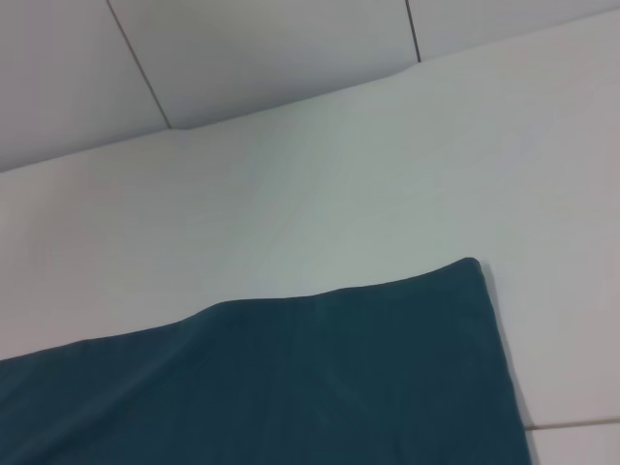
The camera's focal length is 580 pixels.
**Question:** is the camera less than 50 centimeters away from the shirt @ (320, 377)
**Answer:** yep

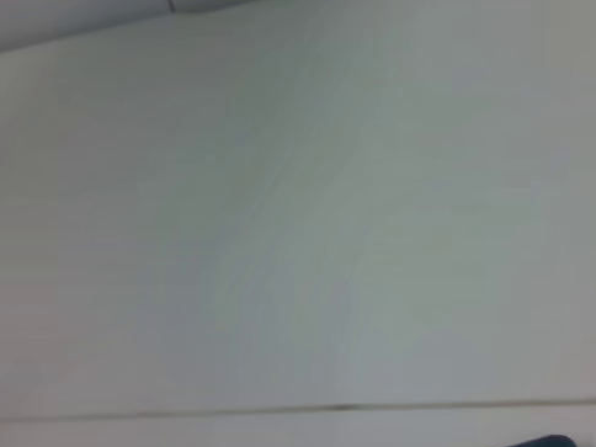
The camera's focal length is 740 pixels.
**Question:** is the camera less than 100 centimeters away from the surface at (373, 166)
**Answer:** yep

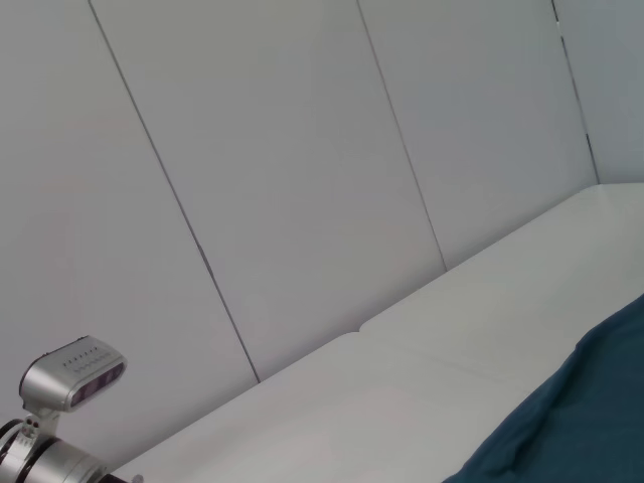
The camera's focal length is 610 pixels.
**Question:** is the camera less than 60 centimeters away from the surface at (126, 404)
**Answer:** nope

